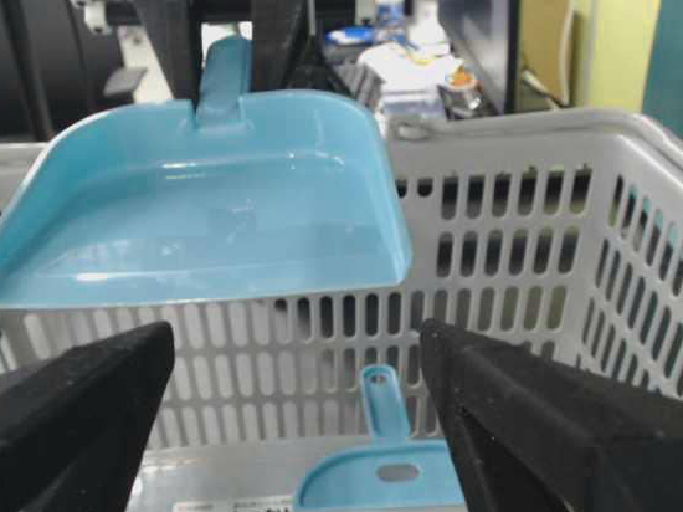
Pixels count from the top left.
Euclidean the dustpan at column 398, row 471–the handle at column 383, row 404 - 6.4 cm
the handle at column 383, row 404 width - 2.5 cm
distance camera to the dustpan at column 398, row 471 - 44.5 cm
